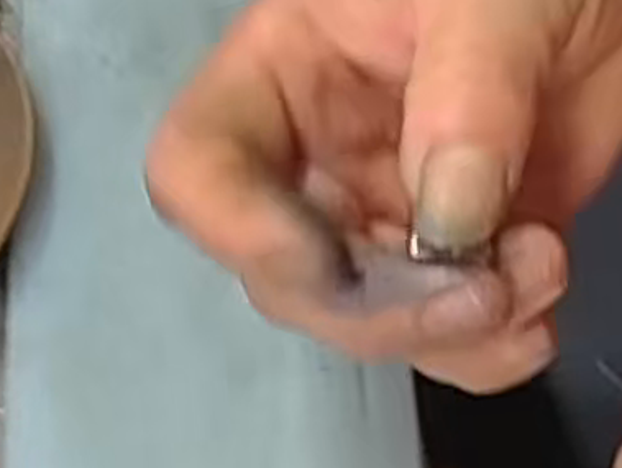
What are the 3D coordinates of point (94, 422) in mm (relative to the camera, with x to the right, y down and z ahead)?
(-49, 42, 252)

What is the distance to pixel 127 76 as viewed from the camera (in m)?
0.298

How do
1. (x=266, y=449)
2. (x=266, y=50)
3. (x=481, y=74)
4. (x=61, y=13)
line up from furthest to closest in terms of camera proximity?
(x=61, y=13), (x=266, y=449), (x=266, y=50), (x=481, y=74)

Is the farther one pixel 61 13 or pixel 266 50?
pixel 61 13

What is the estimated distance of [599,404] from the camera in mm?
423

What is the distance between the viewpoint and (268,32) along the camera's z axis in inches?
8.65

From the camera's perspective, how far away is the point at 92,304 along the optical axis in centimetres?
26.4

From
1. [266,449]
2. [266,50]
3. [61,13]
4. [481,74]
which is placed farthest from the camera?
[61,13]

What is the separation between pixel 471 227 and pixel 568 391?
0.846 ft

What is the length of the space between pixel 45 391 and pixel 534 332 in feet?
0.370

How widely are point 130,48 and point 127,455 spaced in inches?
4.39

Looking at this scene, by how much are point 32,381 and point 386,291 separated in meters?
0.104

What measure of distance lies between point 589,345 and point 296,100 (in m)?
0.234

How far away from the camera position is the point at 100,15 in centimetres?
30.5

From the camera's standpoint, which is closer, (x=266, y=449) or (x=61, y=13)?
(x=266, y=449)

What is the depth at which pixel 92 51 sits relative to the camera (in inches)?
11.81

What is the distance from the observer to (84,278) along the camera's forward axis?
267mm

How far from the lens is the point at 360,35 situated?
221 mm

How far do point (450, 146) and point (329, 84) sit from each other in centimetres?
4.1

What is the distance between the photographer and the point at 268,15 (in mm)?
221

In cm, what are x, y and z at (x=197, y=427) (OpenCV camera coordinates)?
(-2.5, 4.4, 25.5)

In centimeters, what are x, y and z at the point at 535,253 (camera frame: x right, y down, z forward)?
(3.7, 0.3, 19.3)
